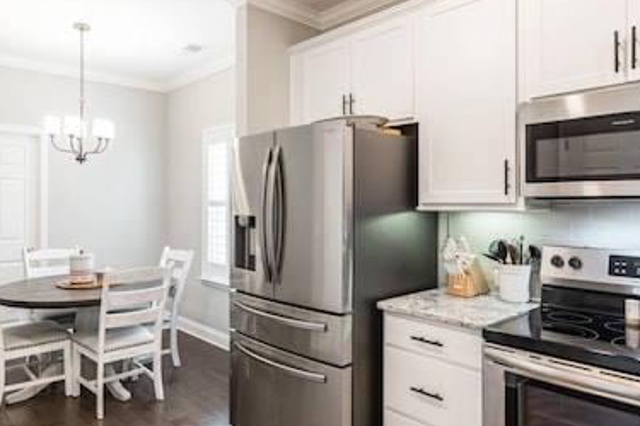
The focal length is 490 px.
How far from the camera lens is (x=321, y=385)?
240 cm

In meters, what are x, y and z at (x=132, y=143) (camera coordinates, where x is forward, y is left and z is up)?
(5.44, 2.11, 0.77)

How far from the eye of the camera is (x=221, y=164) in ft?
16.2

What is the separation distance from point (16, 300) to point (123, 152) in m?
2.56

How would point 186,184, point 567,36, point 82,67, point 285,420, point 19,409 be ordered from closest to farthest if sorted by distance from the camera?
point 567,36 → point 285,420 → point 19,409 → point 82,67 → point 186,184

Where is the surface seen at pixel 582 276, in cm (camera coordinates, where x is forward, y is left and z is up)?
(220, -113, -28)

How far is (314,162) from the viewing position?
95.7 inches

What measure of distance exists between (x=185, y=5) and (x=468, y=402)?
312cm

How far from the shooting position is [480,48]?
238 centimetres

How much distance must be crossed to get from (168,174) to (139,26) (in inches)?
82.8

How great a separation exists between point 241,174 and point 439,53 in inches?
49.2

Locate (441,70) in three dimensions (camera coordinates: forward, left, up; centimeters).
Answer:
(252, -60, 72)

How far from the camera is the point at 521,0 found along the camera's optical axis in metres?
2.25

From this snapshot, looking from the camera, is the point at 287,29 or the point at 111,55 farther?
the point at 111,55

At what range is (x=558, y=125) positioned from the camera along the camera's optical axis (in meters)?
2.11

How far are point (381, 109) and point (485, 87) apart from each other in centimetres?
60

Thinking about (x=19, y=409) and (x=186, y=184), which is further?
(x=186, y=184)

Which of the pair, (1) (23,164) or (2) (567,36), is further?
(1) (23,164)

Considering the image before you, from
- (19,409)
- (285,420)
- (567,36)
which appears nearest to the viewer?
(567,36)

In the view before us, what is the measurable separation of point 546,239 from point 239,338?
1.74m

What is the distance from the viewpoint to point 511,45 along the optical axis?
228 centimetres

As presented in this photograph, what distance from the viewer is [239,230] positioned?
2892 millimetres

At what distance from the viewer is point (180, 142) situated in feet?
17.9
